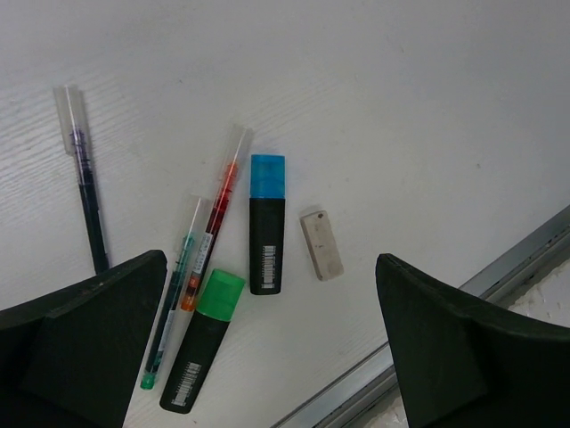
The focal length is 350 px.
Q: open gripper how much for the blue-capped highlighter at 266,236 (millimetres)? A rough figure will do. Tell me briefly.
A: I'd put it at 26 mm.
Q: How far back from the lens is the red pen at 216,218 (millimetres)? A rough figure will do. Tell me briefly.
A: It's 253 mm away.
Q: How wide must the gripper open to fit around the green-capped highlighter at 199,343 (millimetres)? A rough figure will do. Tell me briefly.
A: I'd say 25 mm.
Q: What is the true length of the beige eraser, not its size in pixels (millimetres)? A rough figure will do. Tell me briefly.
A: around 56 mm
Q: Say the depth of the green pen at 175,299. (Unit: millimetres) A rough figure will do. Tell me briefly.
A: About 247 mm.
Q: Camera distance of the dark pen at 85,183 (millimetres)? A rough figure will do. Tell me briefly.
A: It's about 229 mm away.
